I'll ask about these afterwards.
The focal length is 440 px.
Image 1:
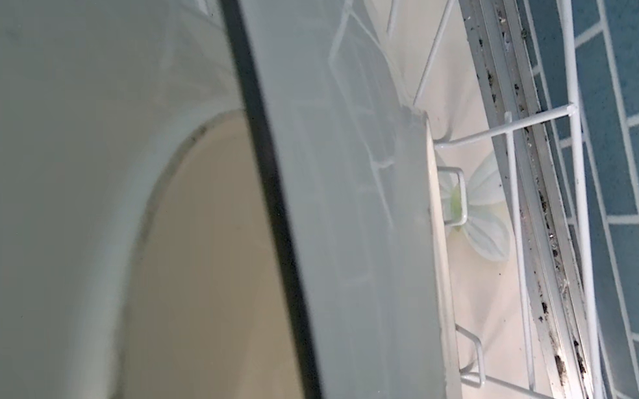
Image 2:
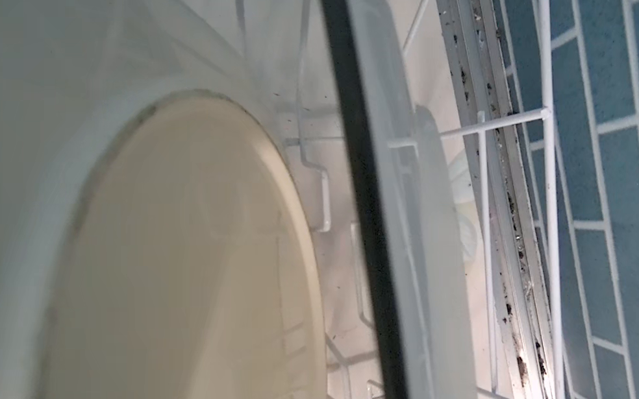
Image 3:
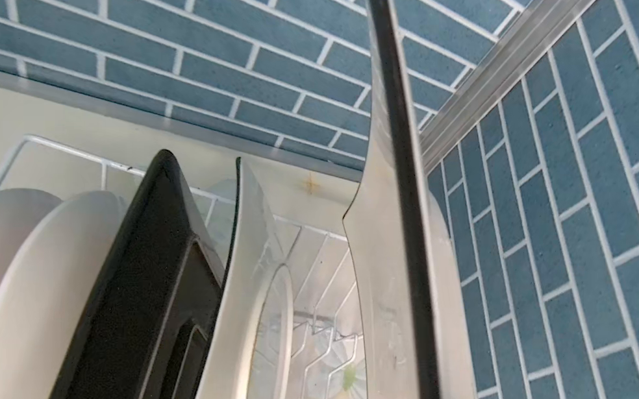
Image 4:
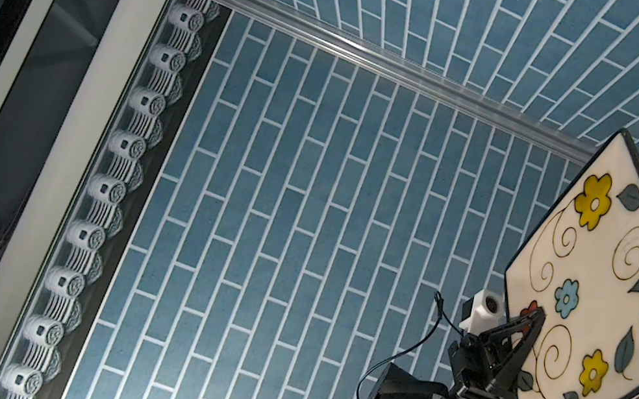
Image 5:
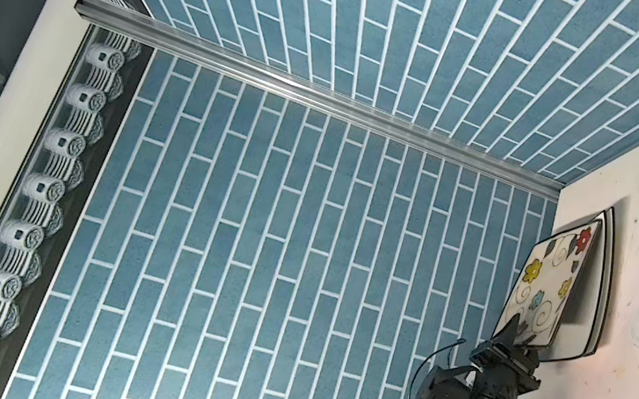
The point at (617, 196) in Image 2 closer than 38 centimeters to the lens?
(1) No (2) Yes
2
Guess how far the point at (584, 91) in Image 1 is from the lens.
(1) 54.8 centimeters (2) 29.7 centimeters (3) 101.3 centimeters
2
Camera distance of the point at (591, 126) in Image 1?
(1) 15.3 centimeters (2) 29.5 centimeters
2
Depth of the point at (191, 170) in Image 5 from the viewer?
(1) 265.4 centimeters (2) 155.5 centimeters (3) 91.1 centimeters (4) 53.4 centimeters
3
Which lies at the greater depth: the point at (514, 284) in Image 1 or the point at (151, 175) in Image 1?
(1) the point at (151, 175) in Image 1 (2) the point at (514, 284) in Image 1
2
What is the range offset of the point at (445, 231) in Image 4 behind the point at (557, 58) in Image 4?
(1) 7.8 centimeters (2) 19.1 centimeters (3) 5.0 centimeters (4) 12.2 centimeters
2
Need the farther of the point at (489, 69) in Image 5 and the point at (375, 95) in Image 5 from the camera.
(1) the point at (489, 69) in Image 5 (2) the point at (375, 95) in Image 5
2
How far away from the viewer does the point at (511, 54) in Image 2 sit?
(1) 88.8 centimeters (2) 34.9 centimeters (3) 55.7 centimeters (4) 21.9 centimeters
2
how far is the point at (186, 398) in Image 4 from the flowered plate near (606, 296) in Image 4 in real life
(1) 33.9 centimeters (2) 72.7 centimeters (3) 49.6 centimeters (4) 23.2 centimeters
2
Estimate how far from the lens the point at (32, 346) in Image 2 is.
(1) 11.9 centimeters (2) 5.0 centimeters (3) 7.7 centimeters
3
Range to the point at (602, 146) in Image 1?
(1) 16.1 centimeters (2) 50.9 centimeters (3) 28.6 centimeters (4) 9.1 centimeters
3
